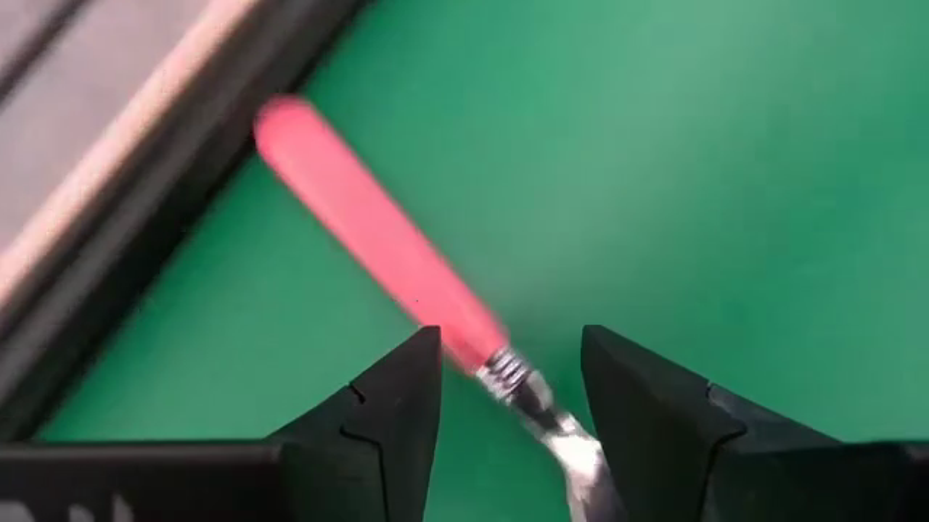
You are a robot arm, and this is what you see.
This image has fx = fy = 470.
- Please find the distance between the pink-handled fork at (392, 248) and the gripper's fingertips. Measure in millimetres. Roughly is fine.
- 38 mm
